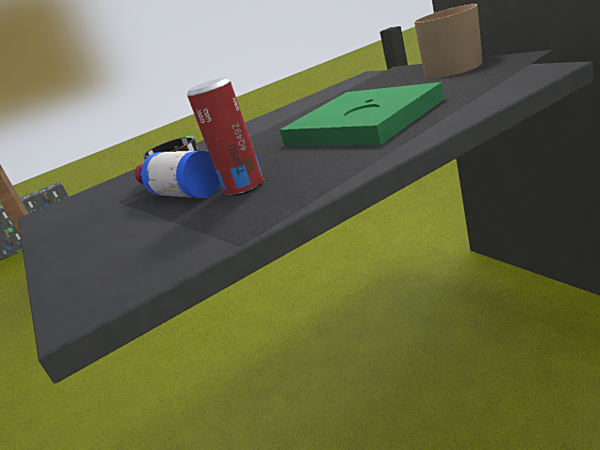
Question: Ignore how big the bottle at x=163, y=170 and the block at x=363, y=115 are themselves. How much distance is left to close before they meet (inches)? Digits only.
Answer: 5.3

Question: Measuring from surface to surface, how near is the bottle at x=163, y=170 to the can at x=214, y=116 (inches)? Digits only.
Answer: 0.5

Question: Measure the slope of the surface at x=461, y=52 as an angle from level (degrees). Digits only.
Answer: 88

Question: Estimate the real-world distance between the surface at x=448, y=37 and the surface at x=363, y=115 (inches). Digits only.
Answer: 10.5

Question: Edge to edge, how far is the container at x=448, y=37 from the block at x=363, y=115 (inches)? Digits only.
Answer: 5.1

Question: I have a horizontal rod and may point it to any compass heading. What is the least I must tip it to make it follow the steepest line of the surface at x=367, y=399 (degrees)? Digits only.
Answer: 0

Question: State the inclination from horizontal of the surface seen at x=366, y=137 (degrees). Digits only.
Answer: 90

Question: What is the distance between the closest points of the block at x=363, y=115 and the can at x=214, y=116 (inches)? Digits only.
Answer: 4.4

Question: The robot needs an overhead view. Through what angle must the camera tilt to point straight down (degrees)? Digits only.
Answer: 65

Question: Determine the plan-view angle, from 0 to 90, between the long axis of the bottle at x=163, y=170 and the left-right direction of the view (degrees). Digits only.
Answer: 38

